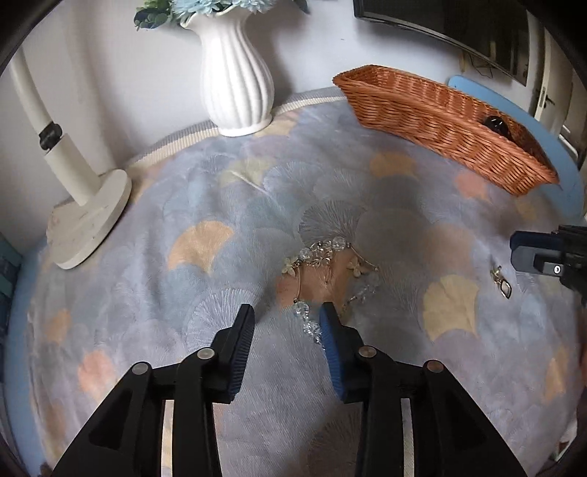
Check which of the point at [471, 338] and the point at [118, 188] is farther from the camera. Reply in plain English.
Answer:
The point at [118, 188].
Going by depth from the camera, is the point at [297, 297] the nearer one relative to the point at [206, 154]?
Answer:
yep
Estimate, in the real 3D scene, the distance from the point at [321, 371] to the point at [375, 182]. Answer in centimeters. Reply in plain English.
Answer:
Roughly 15.8 cm in a straight line.
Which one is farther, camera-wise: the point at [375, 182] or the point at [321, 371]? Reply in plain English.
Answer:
The point at [375, 182] lies farther out.
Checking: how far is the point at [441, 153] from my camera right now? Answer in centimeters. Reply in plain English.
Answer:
Around 20.1 cm.
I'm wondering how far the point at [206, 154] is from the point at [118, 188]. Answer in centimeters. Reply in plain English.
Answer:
It's about 12.0 cm.
